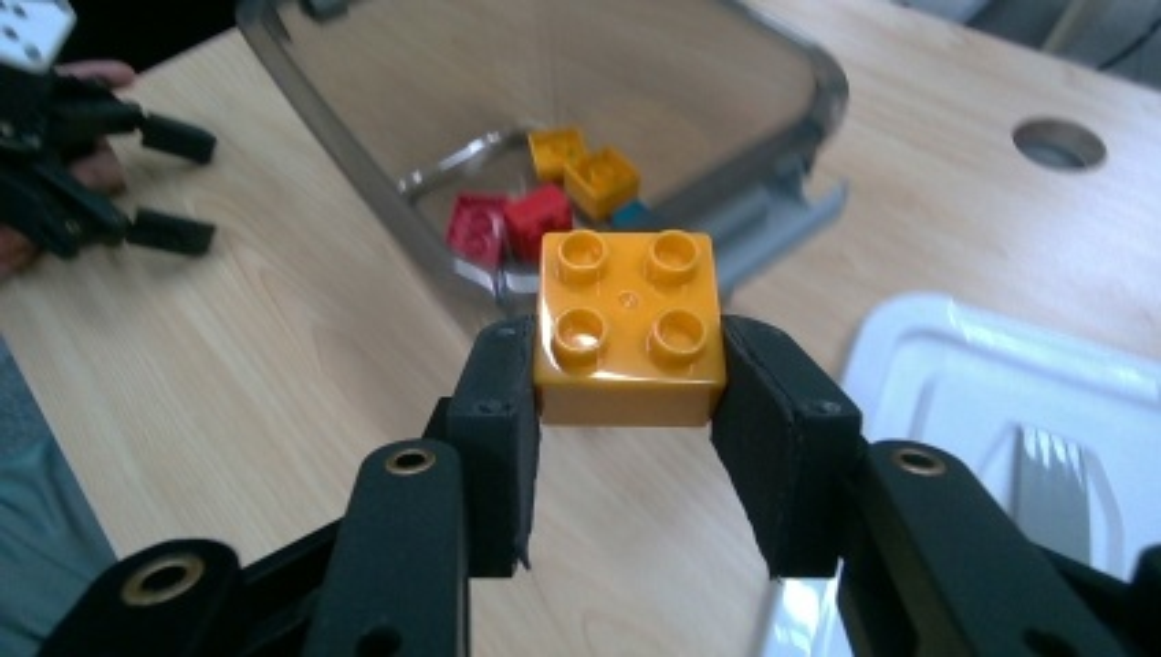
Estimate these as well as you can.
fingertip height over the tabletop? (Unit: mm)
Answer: 158
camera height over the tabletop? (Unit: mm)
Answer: 257
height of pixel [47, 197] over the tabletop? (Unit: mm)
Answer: 60
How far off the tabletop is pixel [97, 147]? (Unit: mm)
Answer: 40
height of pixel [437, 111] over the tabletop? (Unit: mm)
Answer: 31
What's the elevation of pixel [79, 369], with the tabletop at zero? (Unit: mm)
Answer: 0
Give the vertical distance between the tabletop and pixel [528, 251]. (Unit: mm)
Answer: 20
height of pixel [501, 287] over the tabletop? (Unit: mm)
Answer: 128
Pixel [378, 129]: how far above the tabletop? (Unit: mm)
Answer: 39
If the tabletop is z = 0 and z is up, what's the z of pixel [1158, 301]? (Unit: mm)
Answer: 0
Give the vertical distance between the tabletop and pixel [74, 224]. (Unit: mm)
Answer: 49
